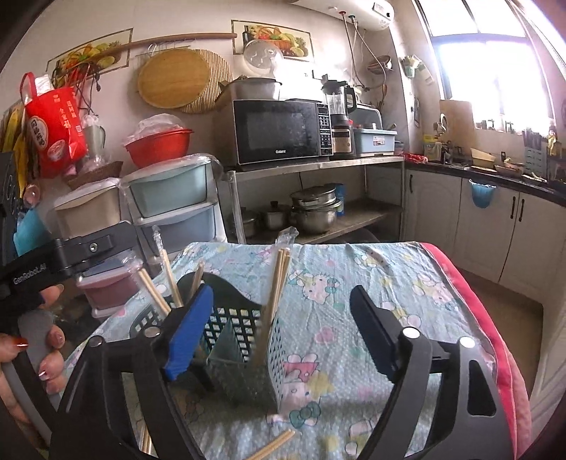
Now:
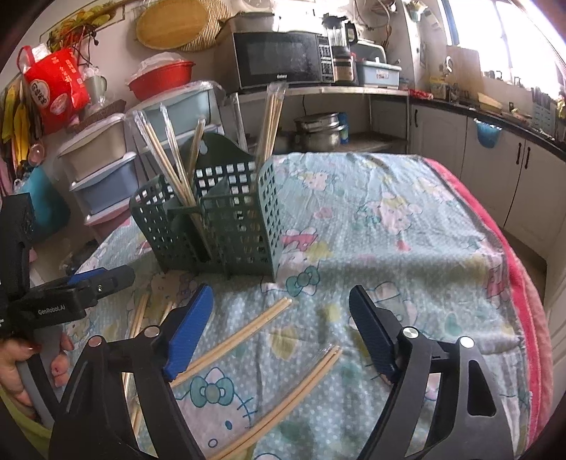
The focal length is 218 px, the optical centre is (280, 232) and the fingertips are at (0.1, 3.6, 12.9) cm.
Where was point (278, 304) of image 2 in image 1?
[282, 436]
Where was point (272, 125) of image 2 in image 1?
[278, 280]
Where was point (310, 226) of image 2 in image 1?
[311, 353]
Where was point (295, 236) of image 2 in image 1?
[296, 363]
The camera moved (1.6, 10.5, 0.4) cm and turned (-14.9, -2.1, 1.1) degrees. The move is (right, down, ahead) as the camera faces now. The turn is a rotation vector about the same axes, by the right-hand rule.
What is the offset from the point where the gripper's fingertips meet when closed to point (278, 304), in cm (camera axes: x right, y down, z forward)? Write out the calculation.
Same point in image 1: (282, 436)
Lens distortion: too large to triangulate
Depth by eye ≈ 21.2 cm
Right of the camera ≈ -0.3 cm
Down from the camera ≈ 7.3 cm
From the fingertips = (right, down, depth) − fingertips = (-0.3, 7.3, 21.2) − (0.1, 3.6, 12.9) = (-0.4, 3.7, 8.3) cm
Between the fingers? no
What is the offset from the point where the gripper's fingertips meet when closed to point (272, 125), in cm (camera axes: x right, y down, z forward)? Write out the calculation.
Same point in image 1: (278, 280)
Lens distortion: too large to triangulate
Depth by eye ≈ 21.0 cm
Right of the camera ≈ -0.9 cm
Down from the camera ≈ -11.3 cm
From the fingertips = (right, down, depth) − fingertips = (-0.9, -11.3, 21.0) − (0.1, 3.6, 12.9) = (-1.0, -14.9, 8.1) cm
Between the fingers? no
